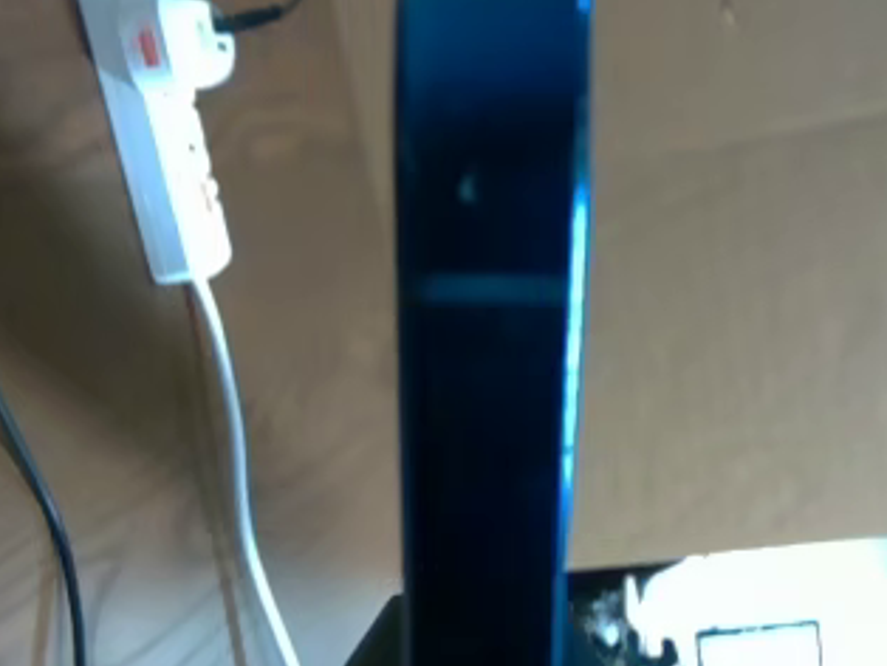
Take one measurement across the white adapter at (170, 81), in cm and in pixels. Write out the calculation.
True size ≈ 6.7 cm
Edge pixels: (106, 99), (231, 65)
Size in the image = √((231 − 106)² + (99 − 65)²) = 130 px
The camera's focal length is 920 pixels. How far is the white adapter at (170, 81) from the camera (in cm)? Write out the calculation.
Distance from the camera = focal length × true size ÷ size in the image = 920 × 6.7 ÷ 130 = 47.4 cm
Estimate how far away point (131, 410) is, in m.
0.469
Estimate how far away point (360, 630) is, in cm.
72.9
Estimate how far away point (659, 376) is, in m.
0.917
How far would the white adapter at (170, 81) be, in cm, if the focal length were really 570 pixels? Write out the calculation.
Distance from the camera = focal length × true size ÷ size in the image = 570 × 6.7 ÷ 130 = 29.4 cm
